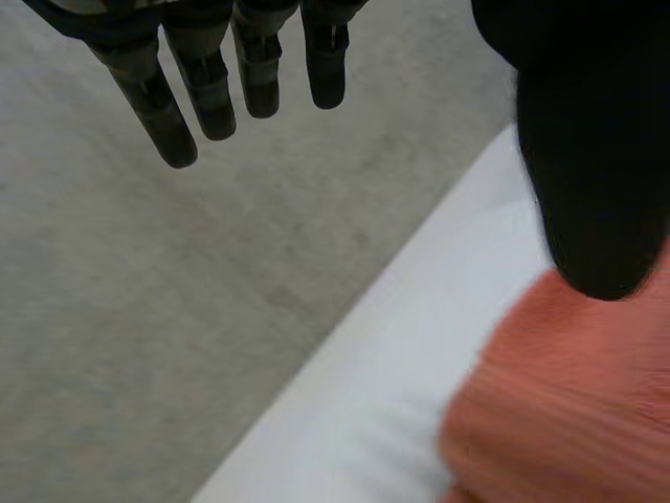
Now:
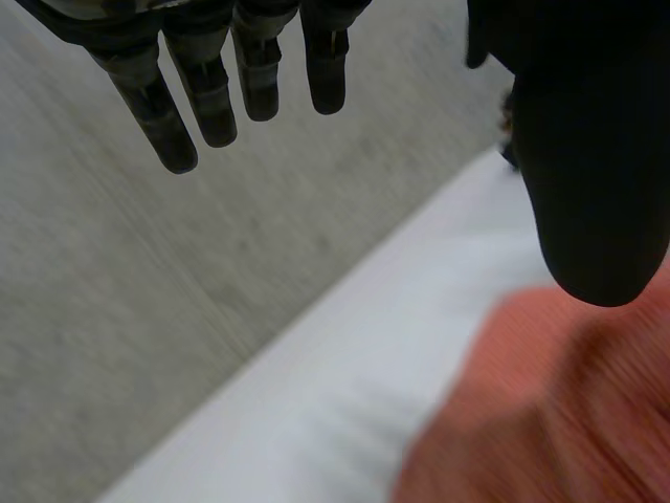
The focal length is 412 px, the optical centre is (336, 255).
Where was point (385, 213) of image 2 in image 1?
[415, 202]
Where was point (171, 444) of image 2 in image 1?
[251, 438]
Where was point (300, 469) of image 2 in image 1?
[385, 428]
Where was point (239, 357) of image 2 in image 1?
[300, 353]
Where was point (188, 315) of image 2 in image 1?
[250, 319]
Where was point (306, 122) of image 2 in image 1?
[329, 126]
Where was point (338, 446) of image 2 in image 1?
[416, 402]
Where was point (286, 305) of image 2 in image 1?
[336, 300]
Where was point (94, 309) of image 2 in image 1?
[167, 323]
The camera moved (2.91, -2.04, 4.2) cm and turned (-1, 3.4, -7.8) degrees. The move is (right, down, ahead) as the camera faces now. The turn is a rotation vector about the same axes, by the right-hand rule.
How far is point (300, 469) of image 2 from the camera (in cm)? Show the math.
Same point in image 1: (385, 428)
Lens distortion: small
Corrected for the turn = (385, 428) rotated by (1, -3.4, 7.8) degrees = (337, 422)
Shift in y = 422 - 469 = -47 px
Pixels from centre = 422 - 255 = 167 px
Depth = (focal length × move down - pixels from centre × move ahead) / shift = (412 × (-2.04) - 167 × 4.2) / (-47) = (-840.48 - 701.4) / (-47) = -1541.88 / (-47) = 32.8 cm
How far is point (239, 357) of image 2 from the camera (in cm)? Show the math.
Same point in image 1: (300, 353)
Lens distortion: small
Corrected for the turn = (300, 353) rotated by (1, -3.4, 7.8) degrees = (263, 339)
Shift in x = 263 - 239 = 24 px
Pixels from centre = 263 - 336 = -73 px
Depth = (focal length × move right - pixels from centre × move ahead) / shift = (412 × 2.91 - (-73) × 4.2) / 24 = (1198.92 - (-306.6)) / 24 = 1505.52 / 24 = 62.7 cm
